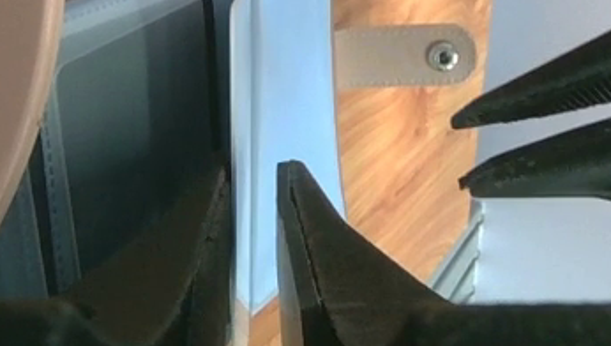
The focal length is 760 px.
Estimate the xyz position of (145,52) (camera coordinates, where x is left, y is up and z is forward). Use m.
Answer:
(0.032, 0.024, 0.149)

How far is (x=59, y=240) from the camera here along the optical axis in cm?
13.5

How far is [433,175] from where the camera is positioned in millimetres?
426

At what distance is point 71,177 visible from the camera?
13.5 cm

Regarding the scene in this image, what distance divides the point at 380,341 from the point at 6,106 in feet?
0.18

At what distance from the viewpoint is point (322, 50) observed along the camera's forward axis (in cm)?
22.6

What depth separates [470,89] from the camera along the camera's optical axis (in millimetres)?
482

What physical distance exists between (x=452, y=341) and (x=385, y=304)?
0.05m

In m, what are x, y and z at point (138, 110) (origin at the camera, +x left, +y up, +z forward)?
(0.033, 0.013, 0.150)

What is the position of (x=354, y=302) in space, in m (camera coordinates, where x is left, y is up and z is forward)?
(-0.005, -0.013, 0.083)

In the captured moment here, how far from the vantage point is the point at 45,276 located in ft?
0.44

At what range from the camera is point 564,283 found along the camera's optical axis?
601 millimetres

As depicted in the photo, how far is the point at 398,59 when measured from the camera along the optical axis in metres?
0.25

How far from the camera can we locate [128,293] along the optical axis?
0.08 metres
